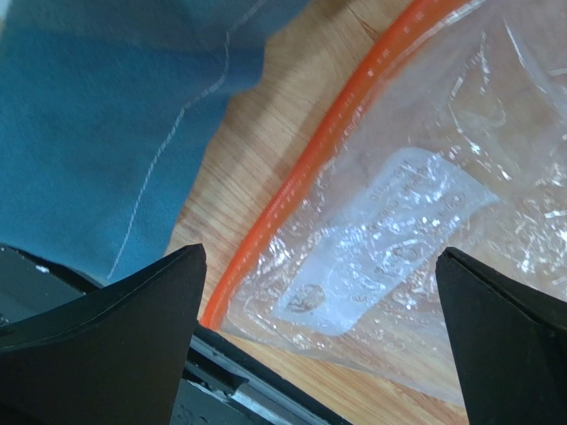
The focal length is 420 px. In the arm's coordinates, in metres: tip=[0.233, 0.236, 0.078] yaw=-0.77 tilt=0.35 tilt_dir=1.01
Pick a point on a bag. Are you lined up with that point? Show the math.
Bag: pixel (512, 189)
Going straight down, the gripper lands at: (329, 175)
Error right in the picture: about 0.089 m
Error up in the picture: about -0.004 m
Picture right, in the arm's axes = (cos(yaw), sin(yaw)) = (cos(-0.77), sin(-0.77)) = (0.718, -0.696)
Picture up, in the arm's axes = (-sin(yaw), cos(yaw)) = (0.696, 0.718)
Move = error right * picture right + error up * picture up = 0.089 * (0.718, -0.696) + (-0.004) * (0.696, 0.718) = (0.061, -0.065) m
Target = tip + move = (0.233, 0.236) + (0.061, -0.065) = (0.294, 0.171) m
Length of the move = sqrt(0.061^2 + (-0.065)^2) = 0.089 m
Lined up (within 0.02 m)? 0.089 >= 0.02, so no
